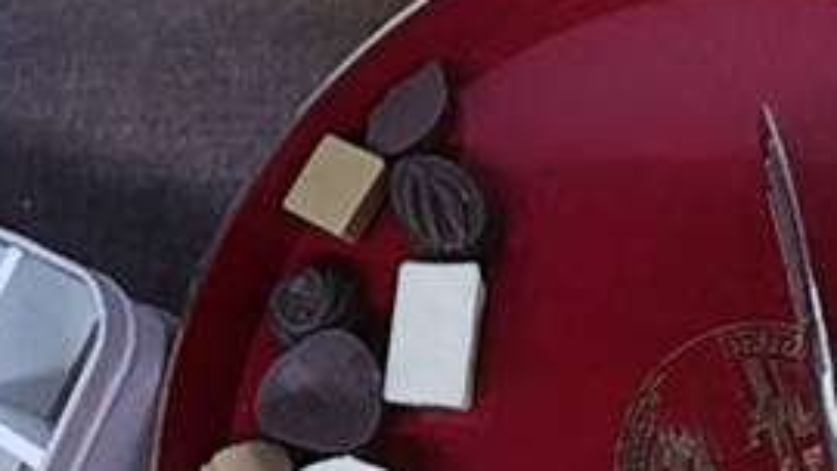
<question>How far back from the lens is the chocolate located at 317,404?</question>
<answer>The chocolate located at 317,404 sits about 26.2 centimetres away.</answer>
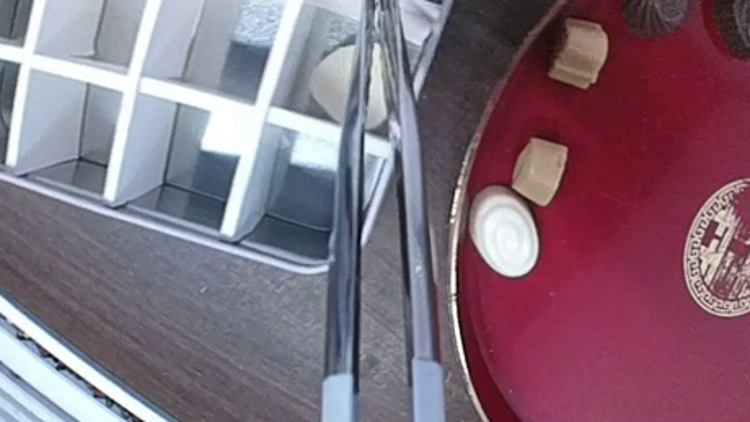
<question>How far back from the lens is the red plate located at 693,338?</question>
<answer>The red plate located at 693,338 sits about 24.8 centimetres away.</answer>
